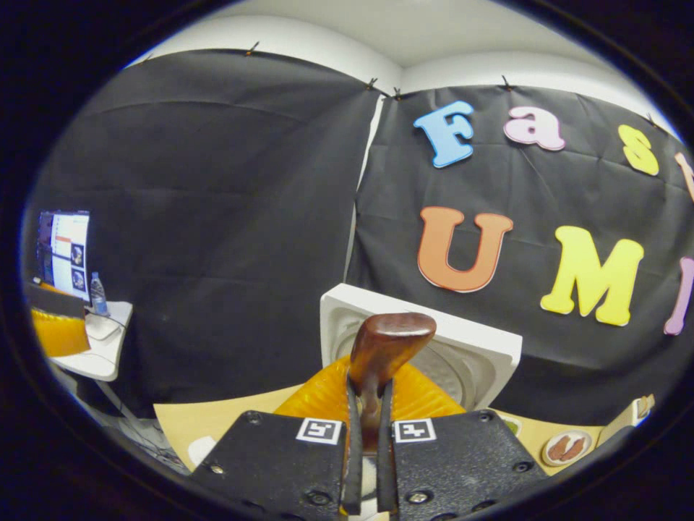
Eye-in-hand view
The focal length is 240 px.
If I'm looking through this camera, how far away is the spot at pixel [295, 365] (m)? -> About 0.933 m
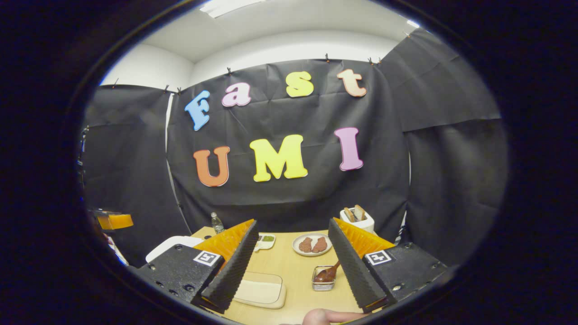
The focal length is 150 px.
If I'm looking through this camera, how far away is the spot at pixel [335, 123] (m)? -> About 0.907 m
